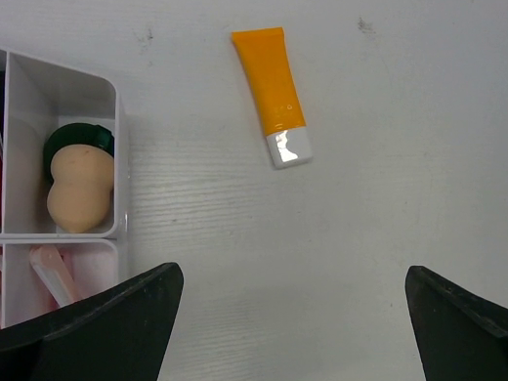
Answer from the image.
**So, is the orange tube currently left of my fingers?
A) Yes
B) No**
A)

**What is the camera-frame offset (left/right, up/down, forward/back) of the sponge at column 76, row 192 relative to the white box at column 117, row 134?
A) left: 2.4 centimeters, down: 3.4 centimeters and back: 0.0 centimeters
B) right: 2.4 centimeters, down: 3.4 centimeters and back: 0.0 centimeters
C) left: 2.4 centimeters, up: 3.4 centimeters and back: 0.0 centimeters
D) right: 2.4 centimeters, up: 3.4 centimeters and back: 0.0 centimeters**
A)

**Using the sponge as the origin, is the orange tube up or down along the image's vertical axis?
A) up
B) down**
A)

